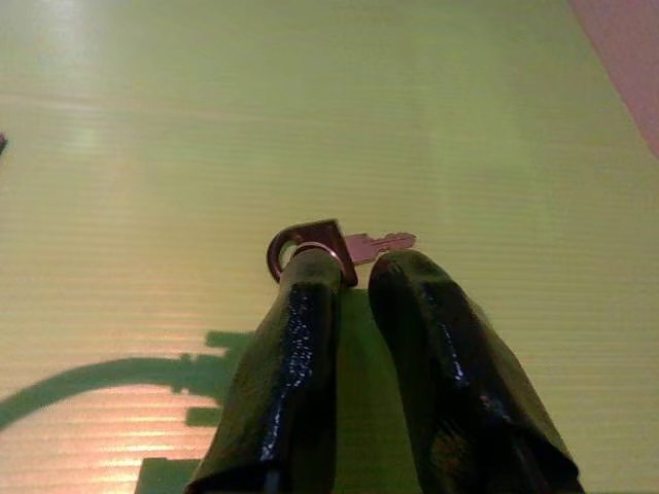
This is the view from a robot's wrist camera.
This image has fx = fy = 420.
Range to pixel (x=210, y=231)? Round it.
roughly 12 cm
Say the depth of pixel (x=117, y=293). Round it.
roughly 11 cm
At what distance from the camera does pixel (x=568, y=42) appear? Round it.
roughly 20 cm
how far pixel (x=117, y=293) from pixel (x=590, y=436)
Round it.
roughly 13 cm
